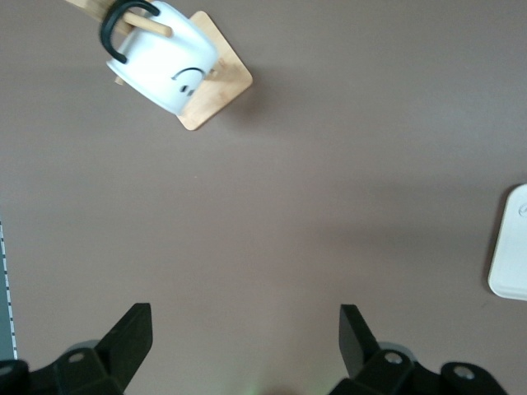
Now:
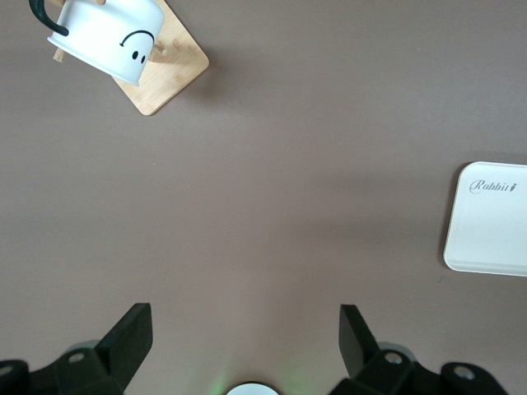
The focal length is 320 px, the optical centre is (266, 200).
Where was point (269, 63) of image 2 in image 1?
[311, 81]
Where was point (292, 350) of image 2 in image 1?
[324, 367]
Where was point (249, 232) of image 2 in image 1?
[285, 246]
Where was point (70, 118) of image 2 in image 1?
[120, 132]
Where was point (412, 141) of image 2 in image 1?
[456, 160]
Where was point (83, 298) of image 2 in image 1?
[124, 302]
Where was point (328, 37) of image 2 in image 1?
[371, 55]
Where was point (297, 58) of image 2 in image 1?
[340, 75]
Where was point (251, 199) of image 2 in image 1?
[289, 214]
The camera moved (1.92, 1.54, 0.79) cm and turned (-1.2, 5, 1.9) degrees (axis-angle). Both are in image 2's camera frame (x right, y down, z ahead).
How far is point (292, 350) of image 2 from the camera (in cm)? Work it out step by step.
Match in image 1: (324, 367)
Lens distortion: small
With the camera's turn undone = (324, 367) rotated by (1.2, -5, -1.9) degrees = (300, 355)
Parallax in x = 300 - 292 = 8 px, too small to triangulate
Depth by eye: about 69.5 cm
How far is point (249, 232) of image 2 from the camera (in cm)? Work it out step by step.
Match in image 1: (285, 246)
Lens distortion: small
With the camera's turn undone = (285, 246) rotated by (1.2, -5, -1.9) degrees = (258, 239)
Parallax in x = 258 - 249 = 9 px, too small to triangulate
Depth by eye: about 64.6 cm
